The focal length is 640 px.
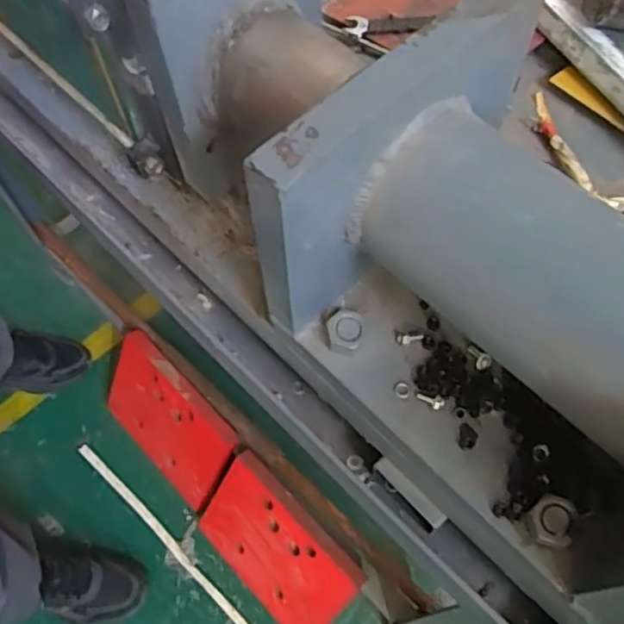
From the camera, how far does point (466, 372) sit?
1.341 ft

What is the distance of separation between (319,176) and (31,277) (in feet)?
4.022

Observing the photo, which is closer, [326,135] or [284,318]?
[326,135]

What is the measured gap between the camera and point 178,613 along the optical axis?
3.503 ft

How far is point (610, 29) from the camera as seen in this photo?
2.109 ft

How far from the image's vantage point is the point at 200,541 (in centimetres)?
112.1

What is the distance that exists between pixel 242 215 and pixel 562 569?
1.080 feet

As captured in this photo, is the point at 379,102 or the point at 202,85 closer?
the point at 379,102

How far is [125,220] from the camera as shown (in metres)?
0.604

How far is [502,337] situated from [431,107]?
4.96 inches

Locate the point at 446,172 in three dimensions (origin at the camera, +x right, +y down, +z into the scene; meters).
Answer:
(0.068, -0.071, 0.325)

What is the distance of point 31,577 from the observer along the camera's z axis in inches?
37.02

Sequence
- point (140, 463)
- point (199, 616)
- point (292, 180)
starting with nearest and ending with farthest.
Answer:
point (292, 180) < point (199, 616) < point (140, 463)

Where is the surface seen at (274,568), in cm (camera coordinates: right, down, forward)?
(-5.9, 40.6, 101.3)

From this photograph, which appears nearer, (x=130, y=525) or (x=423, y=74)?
(x=423, y=74)

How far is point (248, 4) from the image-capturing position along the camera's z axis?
0.393 meters

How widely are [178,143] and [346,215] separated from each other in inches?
6.58

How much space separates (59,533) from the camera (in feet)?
3.719

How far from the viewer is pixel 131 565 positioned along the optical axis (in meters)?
1.088

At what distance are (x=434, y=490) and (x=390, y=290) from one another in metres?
0.137

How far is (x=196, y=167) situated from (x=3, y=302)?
1.049 meters

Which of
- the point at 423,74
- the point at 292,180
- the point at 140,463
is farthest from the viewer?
the point at 140,463

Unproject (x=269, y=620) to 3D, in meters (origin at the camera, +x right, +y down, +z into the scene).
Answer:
(-0.070, 0.507, 1.051)
